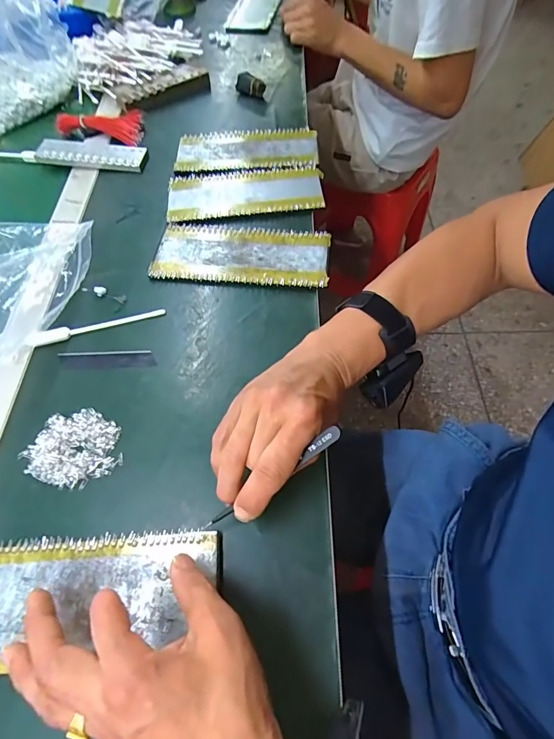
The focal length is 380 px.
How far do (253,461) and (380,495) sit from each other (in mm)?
345

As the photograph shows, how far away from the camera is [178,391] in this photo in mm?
366

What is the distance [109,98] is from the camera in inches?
23.59

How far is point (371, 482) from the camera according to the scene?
0.550 meters

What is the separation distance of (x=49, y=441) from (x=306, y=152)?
468mm

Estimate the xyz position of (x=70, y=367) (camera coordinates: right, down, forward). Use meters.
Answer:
(-0.208, -0.002, 0.382)

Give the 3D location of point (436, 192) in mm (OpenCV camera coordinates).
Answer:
(668, -742, 1587)

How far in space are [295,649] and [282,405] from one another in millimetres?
174

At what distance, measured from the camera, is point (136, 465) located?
1.087ft

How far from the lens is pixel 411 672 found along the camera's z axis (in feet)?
1.182

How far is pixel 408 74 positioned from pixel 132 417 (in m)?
0.746

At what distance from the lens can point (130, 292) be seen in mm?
423

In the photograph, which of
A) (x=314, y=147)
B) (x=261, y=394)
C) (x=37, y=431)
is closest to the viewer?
(x=261, y=394)

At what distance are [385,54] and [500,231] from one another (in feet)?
1.828

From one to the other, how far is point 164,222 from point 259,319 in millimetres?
187

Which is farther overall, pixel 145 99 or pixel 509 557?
pixel 145 99

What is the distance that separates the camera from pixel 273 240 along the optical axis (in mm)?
449

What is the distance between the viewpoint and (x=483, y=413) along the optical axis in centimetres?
112.9

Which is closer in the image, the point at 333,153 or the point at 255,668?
the point at 255,668

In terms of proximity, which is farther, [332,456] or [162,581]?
[332,456]

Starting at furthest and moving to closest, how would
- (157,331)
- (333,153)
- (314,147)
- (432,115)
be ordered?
(333,153) > (432,115) > (314,147) > (157,331)

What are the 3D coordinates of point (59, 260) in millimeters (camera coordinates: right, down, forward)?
(-253, -128, 441)

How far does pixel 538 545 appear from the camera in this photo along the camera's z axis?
0.274 metres
